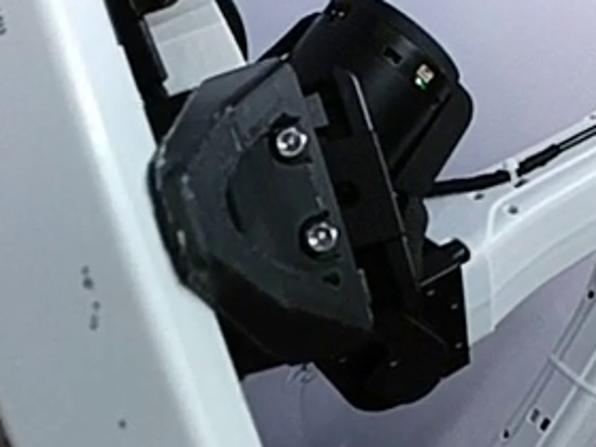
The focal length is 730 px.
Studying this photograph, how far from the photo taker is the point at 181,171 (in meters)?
0.096

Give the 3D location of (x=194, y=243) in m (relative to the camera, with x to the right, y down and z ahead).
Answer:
(-0.014, 0.003, 0.095)

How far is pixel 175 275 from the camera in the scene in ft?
0.305

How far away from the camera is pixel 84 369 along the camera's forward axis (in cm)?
8.7

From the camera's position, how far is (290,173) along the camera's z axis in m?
0.154

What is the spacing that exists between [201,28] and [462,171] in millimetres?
498

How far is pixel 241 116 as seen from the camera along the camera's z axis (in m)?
0.130

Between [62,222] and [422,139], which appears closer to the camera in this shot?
[62,222]

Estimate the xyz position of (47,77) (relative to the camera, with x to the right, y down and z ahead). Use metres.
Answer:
(-0.029, -0.018, 0.083)

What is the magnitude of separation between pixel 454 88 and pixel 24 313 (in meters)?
0.204

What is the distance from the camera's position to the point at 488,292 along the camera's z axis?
1.010 feet

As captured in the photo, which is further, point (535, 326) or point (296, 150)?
point (535, 326)

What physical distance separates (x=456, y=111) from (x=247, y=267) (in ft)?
0.598

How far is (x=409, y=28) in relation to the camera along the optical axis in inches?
9.77

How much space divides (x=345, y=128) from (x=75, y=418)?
4.33 inches

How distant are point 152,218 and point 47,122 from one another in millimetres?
18

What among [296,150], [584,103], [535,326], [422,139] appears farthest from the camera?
[535,326]

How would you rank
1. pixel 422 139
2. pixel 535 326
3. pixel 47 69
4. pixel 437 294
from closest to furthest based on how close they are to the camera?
pixel 47 69 → pixel 422 139 → pixel 437 294 → pixel 535 326

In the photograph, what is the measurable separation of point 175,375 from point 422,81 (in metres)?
0.187

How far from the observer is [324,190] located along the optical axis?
0.157 meters

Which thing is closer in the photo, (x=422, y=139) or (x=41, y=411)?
(x=41, y=411)

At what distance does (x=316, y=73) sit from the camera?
0.248m

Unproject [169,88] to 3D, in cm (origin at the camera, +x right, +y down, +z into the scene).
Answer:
(-3.3, -3.5, 18.5)
